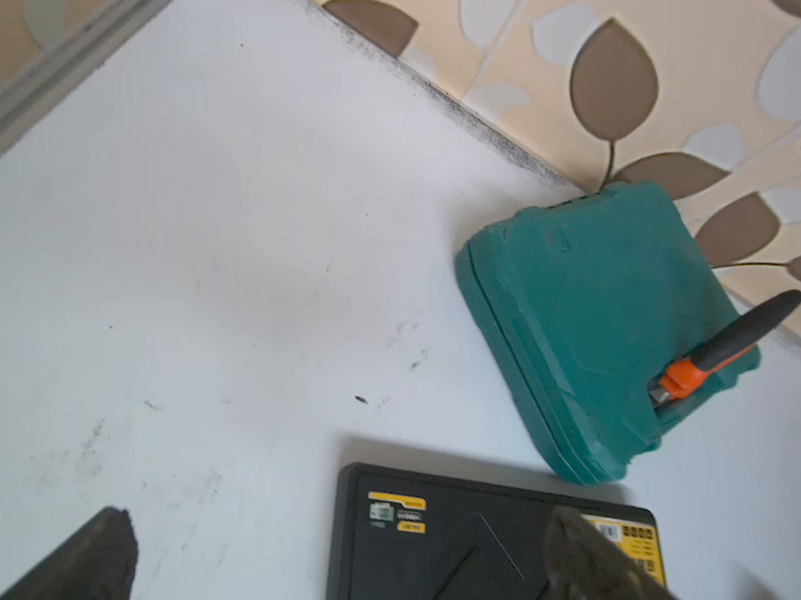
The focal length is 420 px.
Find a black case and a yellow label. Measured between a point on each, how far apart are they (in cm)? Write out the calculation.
Black case: at (443, 589), depth ≈ 24.5 cm
Yellow label: at (405, 501), depth ≈ 25.5 cm
Difference in the image plane ≈ 4.8 cm
Depth difference = 25.5 − 24.5 = 1.0 cm
Distance = √(difference in the image plane² + depth difference²) = √(4.8² + 1.0²) = 4.9 cm
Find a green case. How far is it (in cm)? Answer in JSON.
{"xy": [589, 287], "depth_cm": 32.7}
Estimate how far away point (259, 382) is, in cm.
27.6
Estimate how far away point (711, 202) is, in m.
0.445
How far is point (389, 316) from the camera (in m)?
0.325
